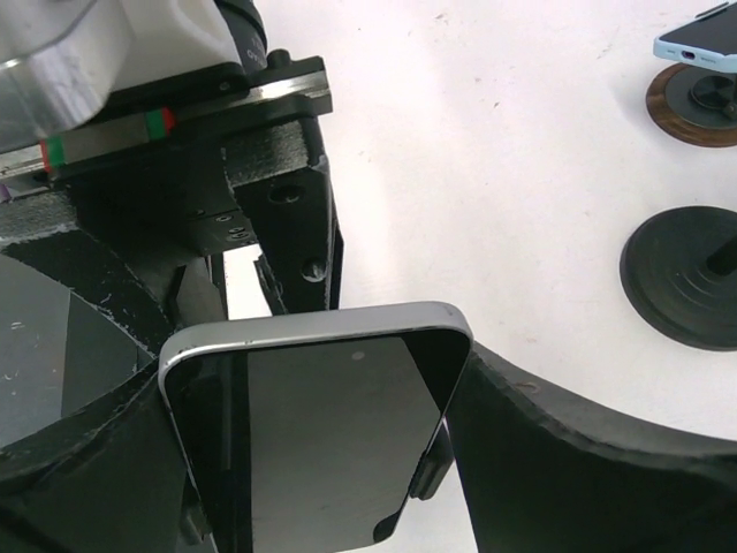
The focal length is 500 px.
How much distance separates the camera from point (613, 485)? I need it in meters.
0.063m.
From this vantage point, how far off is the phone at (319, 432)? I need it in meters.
0.127m.
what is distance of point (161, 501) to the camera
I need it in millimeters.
107mm.
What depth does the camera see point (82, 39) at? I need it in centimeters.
5.9cm.
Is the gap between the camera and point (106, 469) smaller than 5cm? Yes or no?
No.
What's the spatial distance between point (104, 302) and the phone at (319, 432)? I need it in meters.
0.070m.
